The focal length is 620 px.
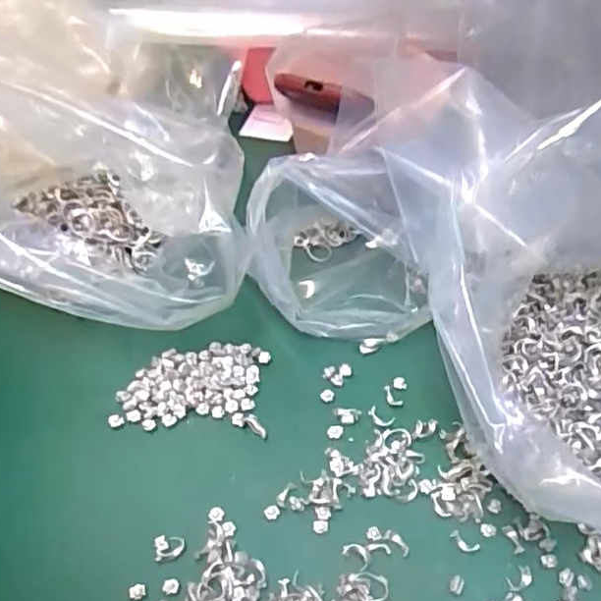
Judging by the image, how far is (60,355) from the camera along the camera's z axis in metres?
0.479

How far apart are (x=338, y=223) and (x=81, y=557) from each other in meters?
0.343

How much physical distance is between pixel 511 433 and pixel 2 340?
384 mm

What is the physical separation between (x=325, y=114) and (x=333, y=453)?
10.43 inches

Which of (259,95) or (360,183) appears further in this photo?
(259,95)

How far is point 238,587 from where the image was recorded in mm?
341

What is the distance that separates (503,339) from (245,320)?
0.641 feet

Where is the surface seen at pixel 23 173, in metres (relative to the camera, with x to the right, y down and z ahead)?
(-0.240, -0.101, 0.581)

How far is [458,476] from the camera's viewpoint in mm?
388

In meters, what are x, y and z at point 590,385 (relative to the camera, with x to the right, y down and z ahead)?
(0.180, 0.056, 0.373)

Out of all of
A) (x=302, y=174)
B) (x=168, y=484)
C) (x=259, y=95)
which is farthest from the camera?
(x=259, y=95)

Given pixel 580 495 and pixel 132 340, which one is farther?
pixel 132 340

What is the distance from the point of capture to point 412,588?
0.340 metres

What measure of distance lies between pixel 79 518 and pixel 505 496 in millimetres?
279

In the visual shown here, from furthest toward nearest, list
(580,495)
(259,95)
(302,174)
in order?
1. (259,95)
2. (302,174)
3. (580,495)

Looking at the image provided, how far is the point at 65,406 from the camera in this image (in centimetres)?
44.8

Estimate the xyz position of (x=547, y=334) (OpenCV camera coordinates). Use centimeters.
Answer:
(16.5, 2.7, 40.9)

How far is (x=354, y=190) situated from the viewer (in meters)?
0.456

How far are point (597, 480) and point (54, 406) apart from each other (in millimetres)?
373

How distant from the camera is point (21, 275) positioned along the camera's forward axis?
417 millimetres

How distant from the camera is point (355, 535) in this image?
1.200 ft

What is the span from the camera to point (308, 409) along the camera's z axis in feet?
1.429
